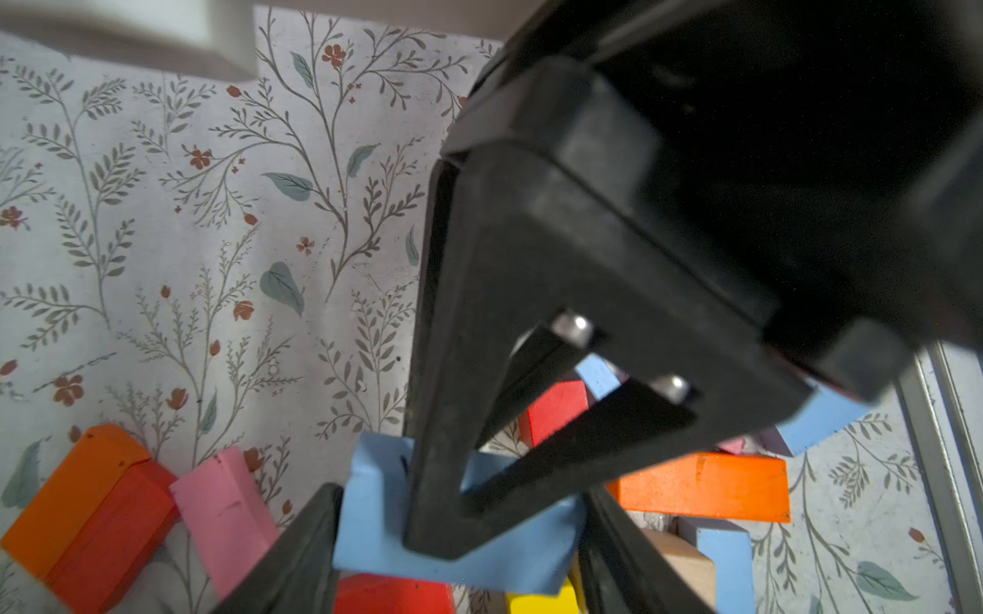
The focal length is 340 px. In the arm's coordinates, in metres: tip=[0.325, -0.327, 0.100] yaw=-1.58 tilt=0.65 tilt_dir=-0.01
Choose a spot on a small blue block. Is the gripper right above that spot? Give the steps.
Small blue block: at (524, 564)
Going straight down, the gripper lands at: (467, 498)
Error right in the image ≈ 0.014 m
Error up in the image ≈ -0.012 m
Image right, in the arm's axes = (cos(yaw), sin(yaw)) = (cos(-1.58), sin(-1.58)) = (-0.009, -1.000)
Image up, in the arm's axes = (-sin(yaw), cos(yaw)) = (1.000, -0.009)
Move = error right × image right + error up × image up = 0.014 × (-0.009, -1.000) + (-0.012) × (1.000, -0.009) = (-0.012, -0.014) m
Target = tip + move = (0.325, -0.327) + (-0.012, -0.014) = (0.313, -0.341) m
Length of the move = √((-0.012)² + (-0.014)²) = 0.018 m
Lined up (within 0.02 m)? 0.018 < 0.02, so yes
